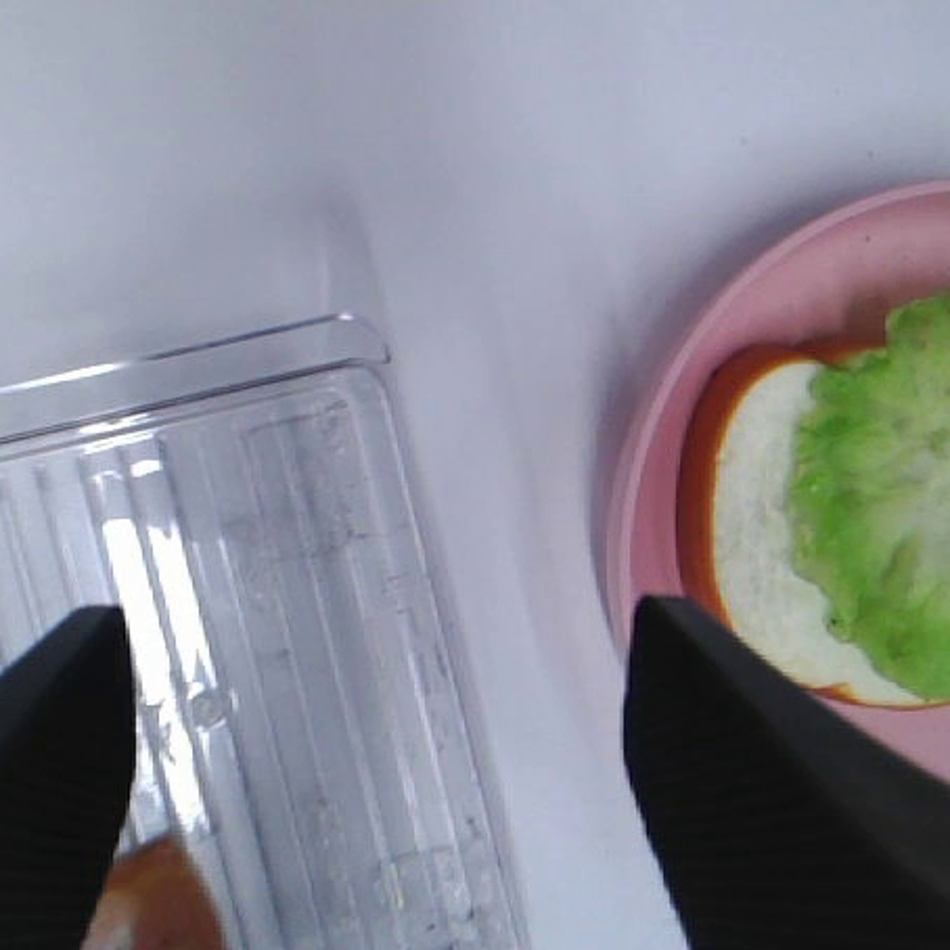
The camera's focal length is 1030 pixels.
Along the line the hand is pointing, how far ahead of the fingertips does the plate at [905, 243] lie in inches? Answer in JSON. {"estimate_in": 7.4}
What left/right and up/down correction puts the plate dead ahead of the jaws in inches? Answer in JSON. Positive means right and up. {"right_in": 6.0, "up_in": 0.4}
